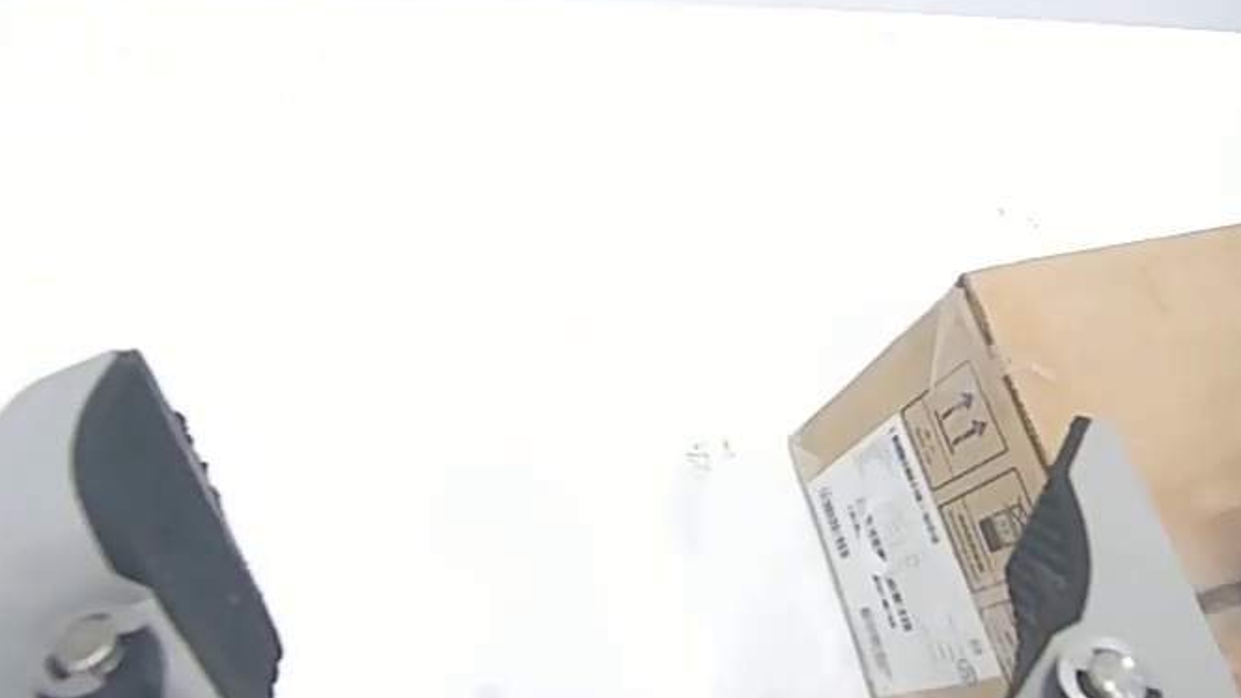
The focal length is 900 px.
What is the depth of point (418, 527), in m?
0.388
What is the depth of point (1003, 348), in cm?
28.0
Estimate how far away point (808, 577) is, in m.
0.417
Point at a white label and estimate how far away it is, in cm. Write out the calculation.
Position in the image: (915, 618)
Opposite edges: (849, 451), (939, 688)
Size in the image = √((939 - 849)² + (688 - 451)²) = 254 px
Actual size ≈ 10.0 cm
Distance from the camera = focal length × actual size / size in the image = 900 × 10.0 / 254 = 35.4 cm
